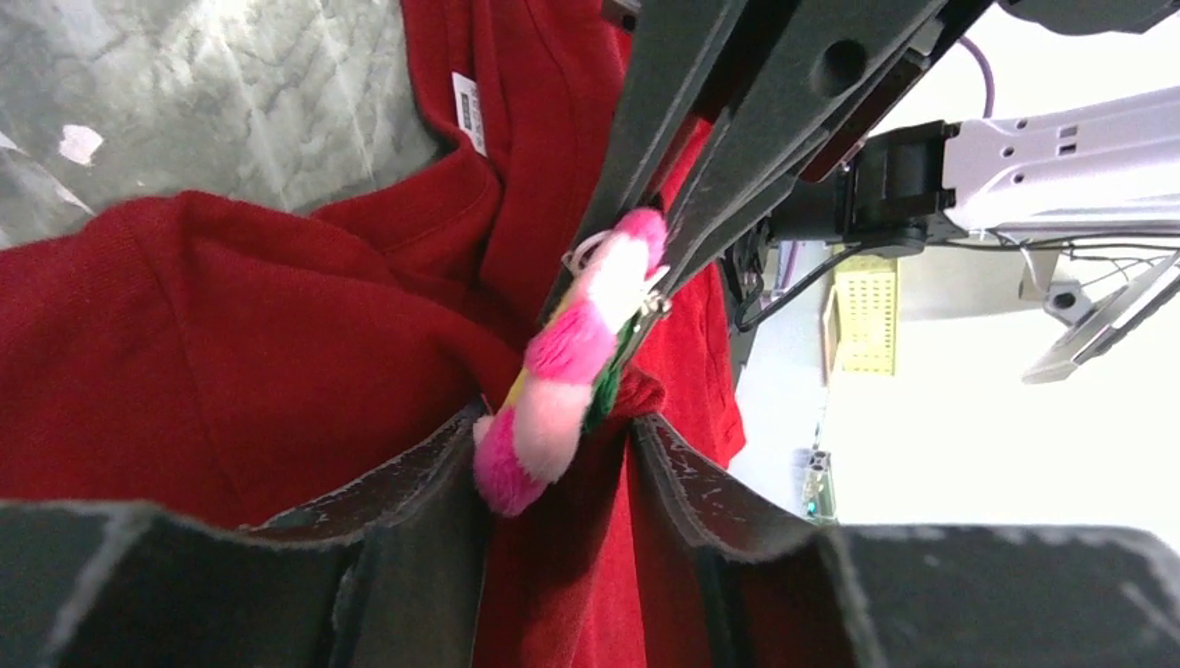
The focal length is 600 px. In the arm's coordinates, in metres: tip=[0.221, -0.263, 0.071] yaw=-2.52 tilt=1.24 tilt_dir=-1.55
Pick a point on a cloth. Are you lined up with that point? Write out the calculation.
Cloth: pixel (248, 344)
Going straight down, the gripper lands at: (395, 394)
Offset right in the image ≈ -0.057 m
Offset up in the image ≈ 0.015 m
Image right, in the arm's axes = (cos(yaw), sin(yaw)) = (cos(-2.52), sin(-2.52)) = (-0.813, -0.582)
Image up, in the arm's axes = (-sin(yaw), cos(yaw)) = (0.582, -0.813)
Move = offset right × image right + offset up × image up = -0.057 × (-0.813, -0.582) + 0.015 × (0.582, -0.813) = (0.055, 0.021) m
Target = tip + move = (0.221, -0.263) + (0.055, 0.021) = (0.276, -0.242) m
Distance to move = √(0.055² + 0.021²) = 0.059 m
Lined up (within 0.02 m)? 0.059 ≥ 0.02, so no
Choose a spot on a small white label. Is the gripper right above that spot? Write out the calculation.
Small white label: pixel (469, 114)
Going straight down, the gripper lands at: (395, 394)
Offset right in the image ≈ 0.018 m
Offset up in the image ≈ 0.089 m
Image right, in the arm's axes = (cos(yaw), sin(yaw)) = (cos(-2.52), sin(-2.52)) = (-0.813, -0.582)
Image up, in the arm's axes = (-sin(yaw), cos(yaw)) = (0.582, -0.813)
Move = offset right × image right + offset up × image up = 0.018 × (-0.813, -0.582) + 0.089 × (0.582, -0.813) = (0.037, -0.083) m
Target = tip + move = (0.221, -0.263) + (0.037, -0.083) = (0.258, -0.346) m
Distance to move = √(0.037² + (-0.083)²) = 0.091 m
Lined up (within 0.02 m)? 0.091 ≥ 0.02, so no
